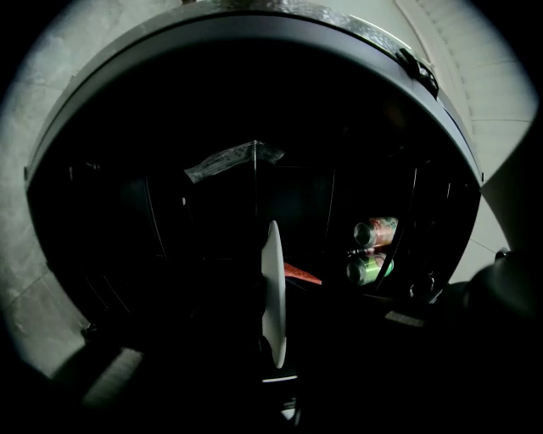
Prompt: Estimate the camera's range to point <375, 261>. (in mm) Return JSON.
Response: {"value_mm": 232}

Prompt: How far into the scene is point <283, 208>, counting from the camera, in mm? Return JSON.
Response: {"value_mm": 339}

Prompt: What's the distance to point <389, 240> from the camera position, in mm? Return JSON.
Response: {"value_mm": 206}

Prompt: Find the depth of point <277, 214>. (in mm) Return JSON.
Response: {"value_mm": 343}

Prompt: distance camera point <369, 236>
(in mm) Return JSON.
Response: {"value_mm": 206}

